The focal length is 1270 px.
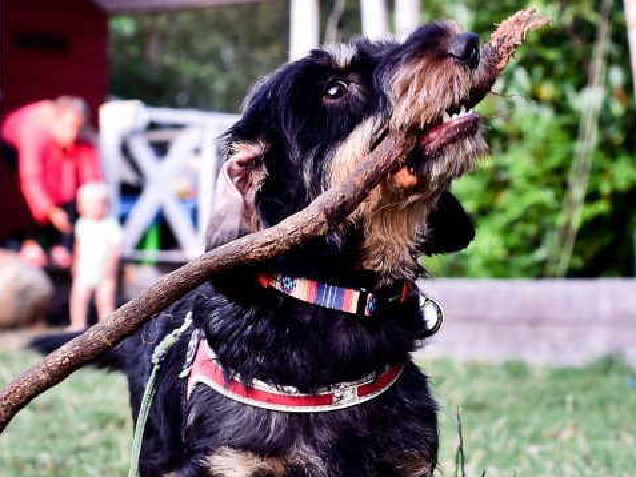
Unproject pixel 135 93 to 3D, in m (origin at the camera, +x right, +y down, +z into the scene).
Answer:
(-5.25, -4.15, 36.52)

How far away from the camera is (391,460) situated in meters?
2.84

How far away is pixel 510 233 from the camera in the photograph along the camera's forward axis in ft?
36.3

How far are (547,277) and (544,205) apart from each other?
692 millimetres

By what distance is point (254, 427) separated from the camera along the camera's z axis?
9.15ft

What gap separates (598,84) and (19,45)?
7575 millimetres

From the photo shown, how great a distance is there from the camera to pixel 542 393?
7.41 meters

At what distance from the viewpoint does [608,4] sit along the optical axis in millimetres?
10527

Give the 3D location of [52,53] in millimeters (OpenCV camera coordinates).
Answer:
(-3239, -2252, 15529)

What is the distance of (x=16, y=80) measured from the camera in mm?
15127

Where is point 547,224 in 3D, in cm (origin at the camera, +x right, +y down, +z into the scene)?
(197, -12, 1093)

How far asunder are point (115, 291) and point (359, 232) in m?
9.45

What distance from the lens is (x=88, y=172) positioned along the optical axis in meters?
12.8

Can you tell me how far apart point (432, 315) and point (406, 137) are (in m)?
0.58

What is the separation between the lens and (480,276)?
451 inches

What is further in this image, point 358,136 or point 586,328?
point 586,328

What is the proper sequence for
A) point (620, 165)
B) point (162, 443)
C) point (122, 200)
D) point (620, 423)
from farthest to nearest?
point (122, 200) → point (620, 165) → point (620, 423) → point (162, 443)

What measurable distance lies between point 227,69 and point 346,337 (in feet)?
130

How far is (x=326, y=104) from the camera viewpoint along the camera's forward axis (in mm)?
3065

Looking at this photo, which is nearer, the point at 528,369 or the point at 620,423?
the point at 620,423

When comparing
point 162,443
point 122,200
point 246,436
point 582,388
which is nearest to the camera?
point 246,436

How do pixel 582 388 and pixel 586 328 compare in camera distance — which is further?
pixel 586 328

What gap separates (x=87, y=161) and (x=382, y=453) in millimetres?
10334
